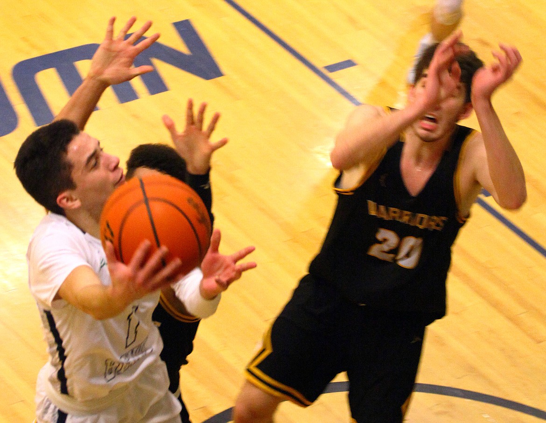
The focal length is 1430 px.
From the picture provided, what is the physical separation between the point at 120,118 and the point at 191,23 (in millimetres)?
2435

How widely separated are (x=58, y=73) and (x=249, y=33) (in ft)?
7.46

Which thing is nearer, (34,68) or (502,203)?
(502,203)

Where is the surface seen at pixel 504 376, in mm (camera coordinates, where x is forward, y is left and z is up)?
(8820, -1428, -1018)

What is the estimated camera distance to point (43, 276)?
4844mm

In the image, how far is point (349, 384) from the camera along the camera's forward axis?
673 centimetres

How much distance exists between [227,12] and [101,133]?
11.0ft

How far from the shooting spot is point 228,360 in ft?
28.1

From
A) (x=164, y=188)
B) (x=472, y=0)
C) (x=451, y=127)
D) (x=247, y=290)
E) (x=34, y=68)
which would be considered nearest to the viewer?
(x=164, y=188)

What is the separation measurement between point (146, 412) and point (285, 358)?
725 mm

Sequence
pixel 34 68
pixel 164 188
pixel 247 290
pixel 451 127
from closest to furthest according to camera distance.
pixel 164 188, pixel 451 127, pixel 247 290, pixel 34 68

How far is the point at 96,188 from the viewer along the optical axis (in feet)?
17.3

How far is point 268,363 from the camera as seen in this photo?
6.43m

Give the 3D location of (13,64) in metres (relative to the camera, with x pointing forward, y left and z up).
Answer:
(12.08, 2.19, 1.24)

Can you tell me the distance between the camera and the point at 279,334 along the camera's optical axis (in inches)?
256

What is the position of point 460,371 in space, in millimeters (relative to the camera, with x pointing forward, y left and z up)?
(8805, -1155, -985)

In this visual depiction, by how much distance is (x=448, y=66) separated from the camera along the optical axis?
224 inches

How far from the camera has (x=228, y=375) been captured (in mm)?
8391

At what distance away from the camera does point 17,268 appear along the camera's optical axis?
30.2ft

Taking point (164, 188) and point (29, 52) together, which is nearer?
point (164, 188)

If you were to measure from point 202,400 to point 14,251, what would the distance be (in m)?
1.99

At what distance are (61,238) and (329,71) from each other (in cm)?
831

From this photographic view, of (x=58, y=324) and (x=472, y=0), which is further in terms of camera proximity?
(x=472, y=0)
